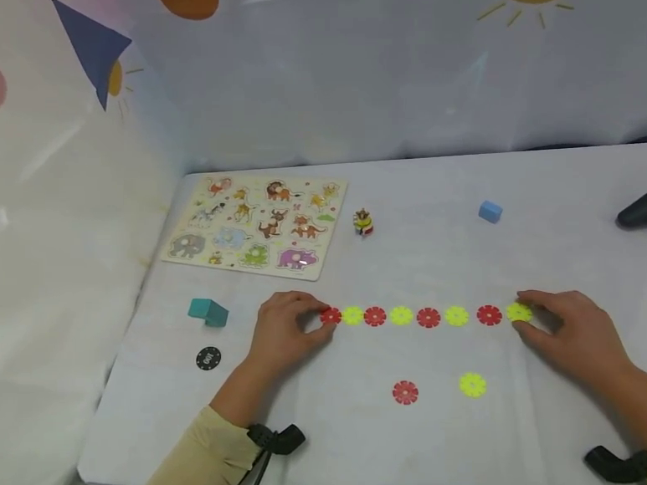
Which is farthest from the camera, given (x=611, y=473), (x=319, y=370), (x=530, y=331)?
(x=319, y=370)

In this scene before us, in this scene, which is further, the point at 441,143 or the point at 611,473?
the point at 441,143

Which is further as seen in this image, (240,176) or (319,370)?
(240,176)

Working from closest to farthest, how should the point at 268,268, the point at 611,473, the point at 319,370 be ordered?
the point at 611,473 → the point at 319,370 → the point at 268,268

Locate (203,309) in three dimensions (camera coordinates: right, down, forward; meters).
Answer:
(-0.173, 0.108, 0.554)

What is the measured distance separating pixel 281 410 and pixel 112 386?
0.270 meters

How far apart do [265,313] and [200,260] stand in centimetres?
20.4

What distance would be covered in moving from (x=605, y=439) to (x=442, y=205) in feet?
1.337

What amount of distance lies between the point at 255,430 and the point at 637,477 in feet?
1.325

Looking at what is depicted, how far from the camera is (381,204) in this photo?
65.7 cm

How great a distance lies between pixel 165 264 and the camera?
0.684 meters

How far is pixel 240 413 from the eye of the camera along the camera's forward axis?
1.473 ft

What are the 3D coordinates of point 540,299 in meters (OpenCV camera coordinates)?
(0.273, 0.080, 0.467)

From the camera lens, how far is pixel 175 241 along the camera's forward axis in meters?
0.705

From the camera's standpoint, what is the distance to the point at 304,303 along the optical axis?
53.7 centimetres

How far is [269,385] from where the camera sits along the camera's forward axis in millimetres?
477

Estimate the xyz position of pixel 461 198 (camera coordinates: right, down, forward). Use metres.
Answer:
(0.228, -0.081, 0.632)

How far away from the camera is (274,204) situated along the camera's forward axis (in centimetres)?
70.9

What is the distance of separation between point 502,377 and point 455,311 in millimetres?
112

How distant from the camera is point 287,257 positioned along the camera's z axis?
2.081 feet

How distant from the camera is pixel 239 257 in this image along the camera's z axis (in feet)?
2.142

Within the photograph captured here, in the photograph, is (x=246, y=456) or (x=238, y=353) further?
(x=238, y=353)

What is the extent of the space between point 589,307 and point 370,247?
30.8 centimetres
